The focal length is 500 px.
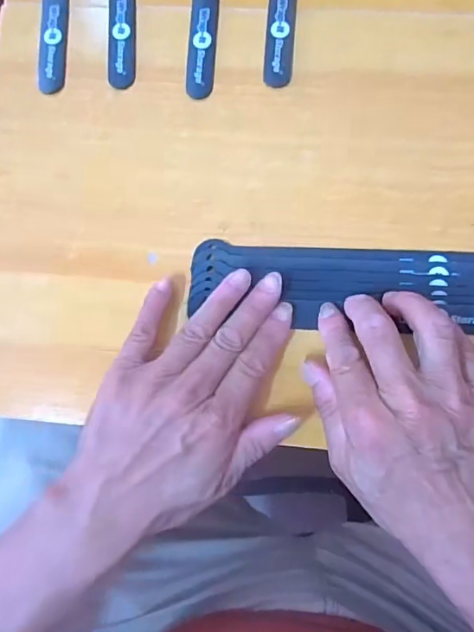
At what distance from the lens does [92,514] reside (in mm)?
278

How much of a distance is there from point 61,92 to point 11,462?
27.2 centimetres

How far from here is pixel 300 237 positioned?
0.330 metres

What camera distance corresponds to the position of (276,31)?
1.111 ft

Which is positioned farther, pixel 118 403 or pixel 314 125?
pixel 314 125

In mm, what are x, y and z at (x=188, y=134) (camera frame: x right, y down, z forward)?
(-34, -129, 343)

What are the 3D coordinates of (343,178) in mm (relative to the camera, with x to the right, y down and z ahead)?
(72, -94, 328)

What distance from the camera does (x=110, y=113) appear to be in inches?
13.82

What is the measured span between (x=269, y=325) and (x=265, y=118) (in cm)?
14.6

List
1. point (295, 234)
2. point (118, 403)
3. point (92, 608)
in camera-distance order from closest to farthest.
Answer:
point (118, 403) < point (295, 234) < point (92, 608)

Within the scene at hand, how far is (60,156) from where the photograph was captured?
1.146 ft

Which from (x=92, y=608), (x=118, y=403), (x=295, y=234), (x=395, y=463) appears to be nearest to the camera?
(x=395, y=463)

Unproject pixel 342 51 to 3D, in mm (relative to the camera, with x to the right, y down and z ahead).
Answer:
(74, -184, 333)

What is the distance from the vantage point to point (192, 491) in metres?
0.289

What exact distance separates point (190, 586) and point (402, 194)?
323 mm

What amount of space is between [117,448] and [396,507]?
0.513ft

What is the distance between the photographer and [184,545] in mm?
422

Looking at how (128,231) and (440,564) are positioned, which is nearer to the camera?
(440,564)

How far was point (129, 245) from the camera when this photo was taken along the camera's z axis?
1.121 feet

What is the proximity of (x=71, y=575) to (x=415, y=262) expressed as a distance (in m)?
0.272

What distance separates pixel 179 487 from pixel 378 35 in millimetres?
321

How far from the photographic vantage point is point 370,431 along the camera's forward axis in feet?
0.842

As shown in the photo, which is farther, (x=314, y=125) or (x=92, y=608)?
(x=92, y=608)
